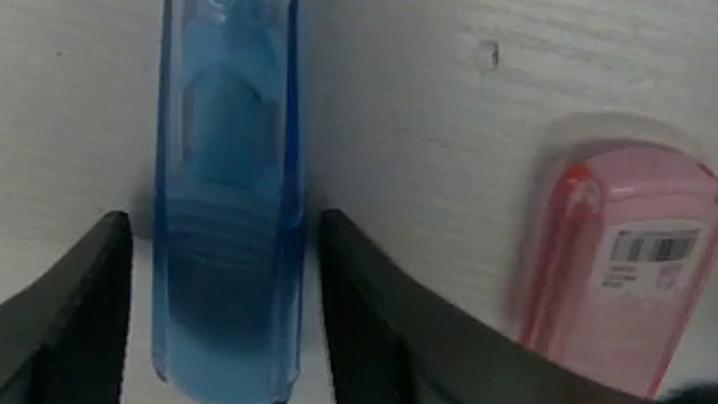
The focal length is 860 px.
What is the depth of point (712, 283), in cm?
14.7
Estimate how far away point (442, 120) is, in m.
0.138
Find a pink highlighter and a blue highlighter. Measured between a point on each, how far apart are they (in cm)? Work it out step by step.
Pink highlighter: pixel (636, 216), depth ≈ 13.3 cm
Blue highlighter: pixel (229, 168), depth ≈ 12.9 cm
Gap across the image ≈ 6.4 cm
Depth gap = 13.3 - 12.9 = 0.4 cm
Total distance = √(gap across the image² + depth gap²) = √(6.4² + 0.4²) = 6.4 cm
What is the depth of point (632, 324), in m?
0.145
